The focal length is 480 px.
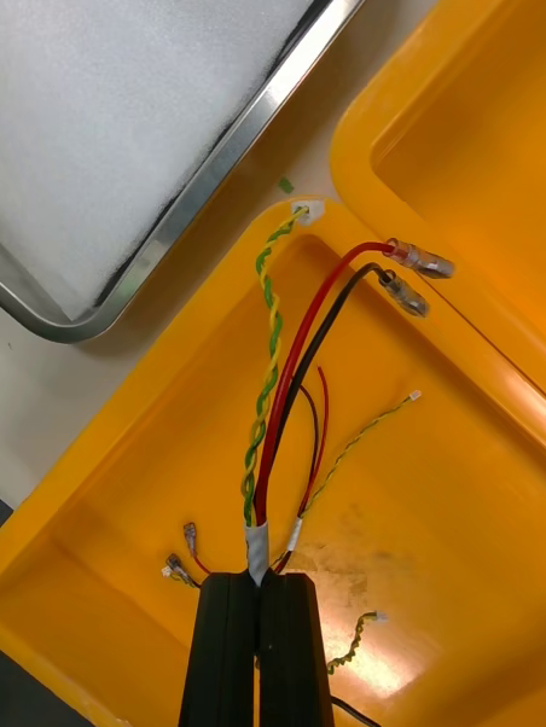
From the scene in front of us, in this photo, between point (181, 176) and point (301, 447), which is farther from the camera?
point (301, 447)

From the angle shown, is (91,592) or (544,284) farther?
(91,592)

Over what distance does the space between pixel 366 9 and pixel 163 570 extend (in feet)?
1.095

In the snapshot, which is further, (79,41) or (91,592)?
(91,592)

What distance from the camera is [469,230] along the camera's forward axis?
23.7 cm

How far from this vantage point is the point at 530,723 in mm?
306

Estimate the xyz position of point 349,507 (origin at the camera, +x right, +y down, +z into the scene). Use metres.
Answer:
(0.046, 0.086, 0.288)

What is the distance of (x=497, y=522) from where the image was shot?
28.0 centimetres

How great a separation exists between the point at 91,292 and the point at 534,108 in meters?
0.239

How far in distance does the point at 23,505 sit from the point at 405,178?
0.827 feet

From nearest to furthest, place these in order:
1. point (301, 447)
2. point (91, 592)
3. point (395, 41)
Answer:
point (395, 41) → point (301, 447) → point (91, 592)

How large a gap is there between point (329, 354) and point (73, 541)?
21.9 centimetres

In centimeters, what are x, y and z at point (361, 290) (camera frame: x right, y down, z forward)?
(4.6, -3.8, 25.1)

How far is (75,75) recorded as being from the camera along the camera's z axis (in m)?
0.232

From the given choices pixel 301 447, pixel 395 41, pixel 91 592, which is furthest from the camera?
pixel 91 592

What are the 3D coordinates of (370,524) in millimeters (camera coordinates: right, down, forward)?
(58, 97, 290)

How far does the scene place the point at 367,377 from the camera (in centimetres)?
26.4

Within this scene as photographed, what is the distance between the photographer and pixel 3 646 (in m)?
0.271

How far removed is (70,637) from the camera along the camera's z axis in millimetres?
289

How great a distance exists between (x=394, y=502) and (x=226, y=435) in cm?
10.7

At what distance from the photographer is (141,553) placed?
12.52 inches

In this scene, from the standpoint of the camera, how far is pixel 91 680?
28.0cm

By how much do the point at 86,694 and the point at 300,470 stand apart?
180 millimetres
